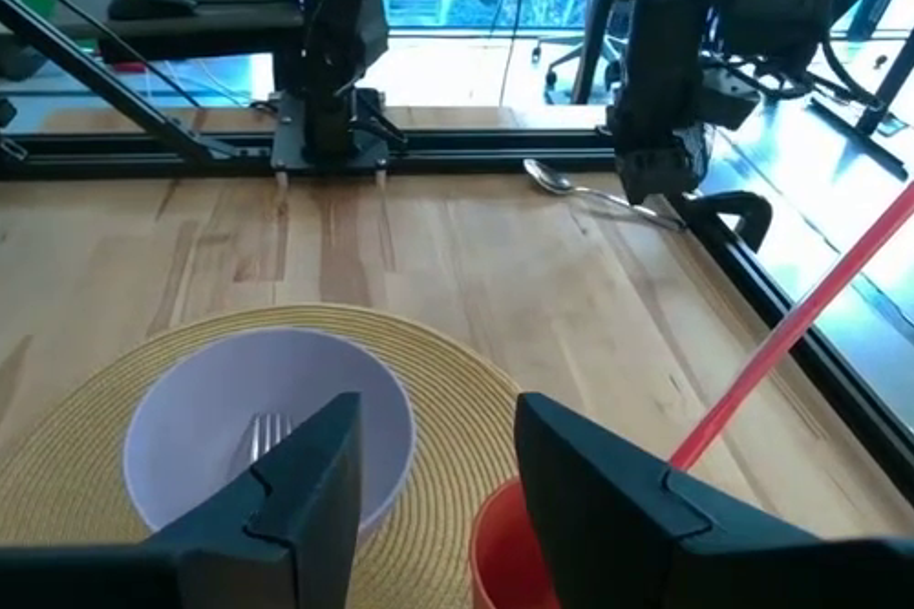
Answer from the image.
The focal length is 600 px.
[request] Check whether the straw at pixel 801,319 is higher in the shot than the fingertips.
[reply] Yes.
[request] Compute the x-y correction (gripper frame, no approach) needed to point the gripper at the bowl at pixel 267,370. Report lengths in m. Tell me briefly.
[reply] Shift 0.086m to the left and 0.104m down.
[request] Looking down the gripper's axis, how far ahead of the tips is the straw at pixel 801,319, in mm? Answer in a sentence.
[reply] The approach depth from the fingertips to the straw at pixel 801,319 is about 95mm.
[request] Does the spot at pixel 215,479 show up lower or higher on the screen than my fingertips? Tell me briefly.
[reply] The spot at pixel 215,479 is lower in the shot.
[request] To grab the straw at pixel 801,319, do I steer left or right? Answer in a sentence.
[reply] Compared with the jaws, the straw at pixel 801,319 is off to the right.
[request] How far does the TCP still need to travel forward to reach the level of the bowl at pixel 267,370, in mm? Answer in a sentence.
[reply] The gripper's remaining advance to be level with the bowl at pixel 267,370 is 230mm.
